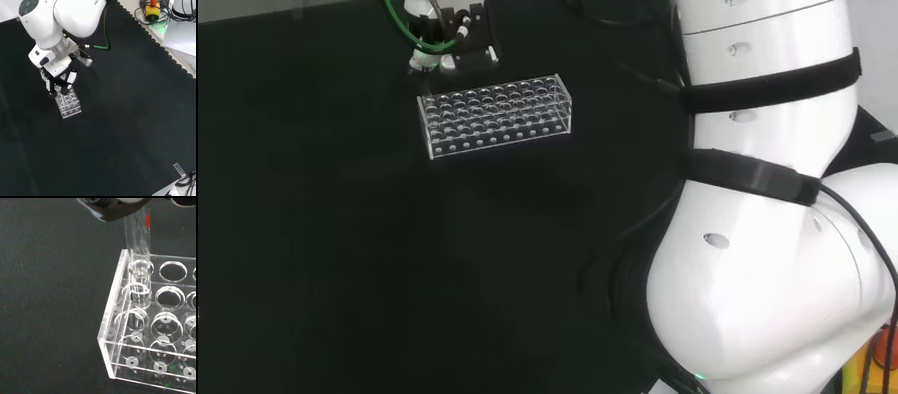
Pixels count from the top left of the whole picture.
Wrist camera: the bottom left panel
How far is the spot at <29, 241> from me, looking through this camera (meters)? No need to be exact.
Depth: 0.33 meters.
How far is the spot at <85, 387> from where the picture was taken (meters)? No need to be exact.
0.21 meters or so.
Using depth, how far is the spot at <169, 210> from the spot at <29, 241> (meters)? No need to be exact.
~0.19 meters
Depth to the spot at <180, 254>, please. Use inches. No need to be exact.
Roughly 11 inches.
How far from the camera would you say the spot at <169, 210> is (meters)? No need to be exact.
The depth is 0.33 meters.
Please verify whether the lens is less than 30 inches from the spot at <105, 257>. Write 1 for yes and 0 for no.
1
